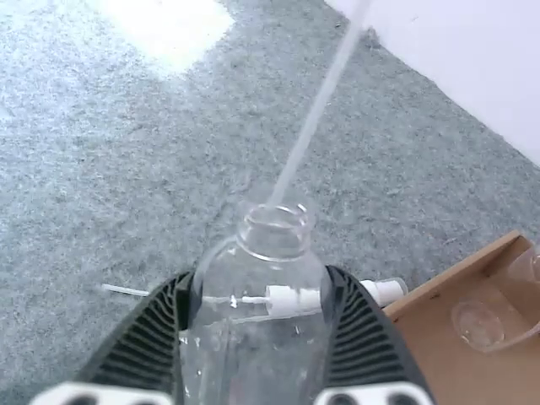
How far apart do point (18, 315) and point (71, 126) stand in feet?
0.52

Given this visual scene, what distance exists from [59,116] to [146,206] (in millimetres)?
120

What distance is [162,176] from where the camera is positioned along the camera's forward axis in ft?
1.00

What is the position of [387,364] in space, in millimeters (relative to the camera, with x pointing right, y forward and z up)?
(24, 84, -36)

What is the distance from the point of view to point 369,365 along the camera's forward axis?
0.280 ft

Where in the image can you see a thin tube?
(313, 113)

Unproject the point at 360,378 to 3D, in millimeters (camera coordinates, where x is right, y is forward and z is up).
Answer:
(18, 83, -38)

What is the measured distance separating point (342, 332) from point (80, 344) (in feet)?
0.64

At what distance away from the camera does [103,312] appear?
0.24 m

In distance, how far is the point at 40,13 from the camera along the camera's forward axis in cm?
39.2

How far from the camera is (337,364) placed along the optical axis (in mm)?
88

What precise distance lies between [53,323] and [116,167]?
0.12 metres

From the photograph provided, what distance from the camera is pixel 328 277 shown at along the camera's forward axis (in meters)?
0.13

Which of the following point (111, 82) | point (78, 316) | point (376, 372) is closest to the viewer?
point (376, 372)

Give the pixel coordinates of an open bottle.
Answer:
(256, 325)

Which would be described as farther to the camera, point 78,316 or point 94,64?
point 94,64

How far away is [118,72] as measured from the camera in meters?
0.36

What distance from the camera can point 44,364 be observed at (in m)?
0.22

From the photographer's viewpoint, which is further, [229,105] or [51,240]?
[229,105]
